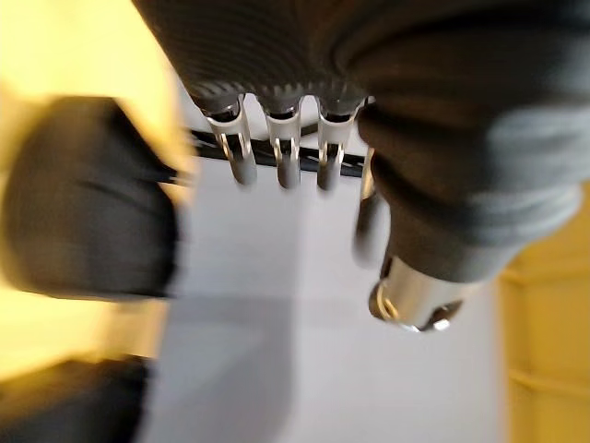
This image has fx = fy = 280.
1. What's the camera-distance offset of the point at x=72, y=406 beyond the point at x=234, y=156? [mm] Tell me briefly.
70 millimeters behind.
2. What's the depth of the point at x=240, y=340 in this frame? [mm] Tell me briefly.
It's roughly 746 millimeters from the lens.
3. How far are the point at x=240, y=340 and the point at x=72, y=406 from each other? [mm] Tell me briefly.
I get 530 millimeters.
